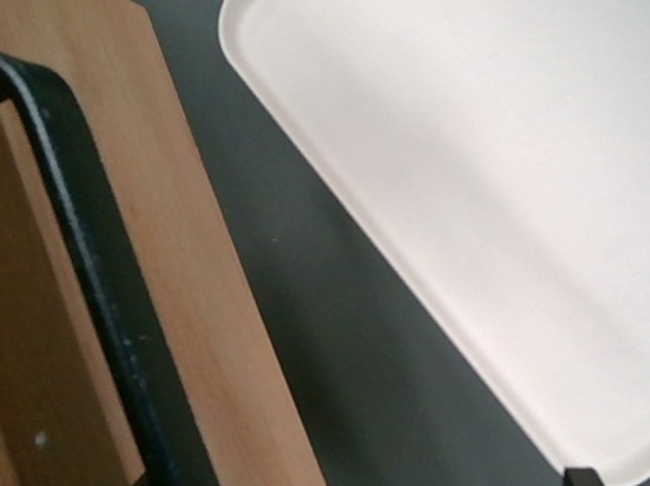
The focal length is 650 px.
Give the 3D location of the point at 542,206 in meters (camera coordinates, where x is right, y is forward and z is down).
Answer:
(0.121, 0.347, -0.021)

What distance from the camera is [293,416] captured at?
27.2 centimetres

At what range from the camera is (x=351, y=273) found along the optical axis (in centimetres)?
40.1

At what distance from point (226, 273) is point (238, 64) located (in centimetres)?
18.3

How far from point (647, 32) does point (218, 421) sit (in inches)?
11.06

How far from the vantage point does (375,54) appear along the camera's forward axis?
1.260 feet

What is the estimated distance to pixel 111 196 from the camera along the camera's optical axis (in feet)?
0.473

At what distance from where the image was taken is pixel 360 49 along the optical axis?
388mm

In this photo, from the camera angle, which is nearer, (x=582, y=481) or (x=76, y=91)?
(x=582, y=481)

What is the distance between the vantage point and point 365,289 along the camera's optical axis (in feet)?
1.306

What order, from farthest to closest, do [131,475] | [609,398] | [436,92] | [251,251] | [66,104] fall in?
1. [251,251]
2. [436,92]
3. [609,398]
4. [131,475]
5. [66,104]

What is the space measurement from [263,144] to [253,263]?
0.077 m

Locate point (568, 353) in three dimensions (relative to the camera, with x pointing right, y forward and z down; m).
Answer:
(0.136, 0.345, 0.062)

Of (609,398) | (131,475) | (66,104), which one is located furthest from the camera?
(609,398)

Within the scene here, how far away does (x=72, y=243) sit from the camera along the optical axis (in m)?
0.132

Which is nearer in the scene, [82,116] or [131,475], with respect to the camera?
[82,116]

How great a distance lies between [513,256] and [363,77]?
0.139 meters

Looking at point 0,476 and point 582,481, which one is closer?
point 582,481

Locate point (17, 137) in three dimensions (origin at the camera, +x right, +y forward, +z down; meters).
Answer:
(-0.089, 0.200, -0.031)

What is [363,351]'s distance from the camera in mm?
402

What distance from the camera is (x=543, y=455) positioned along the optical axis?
1.163ft

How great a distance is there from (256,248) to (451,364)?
0.484 feet

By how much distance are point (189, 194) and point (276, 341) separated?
162mm
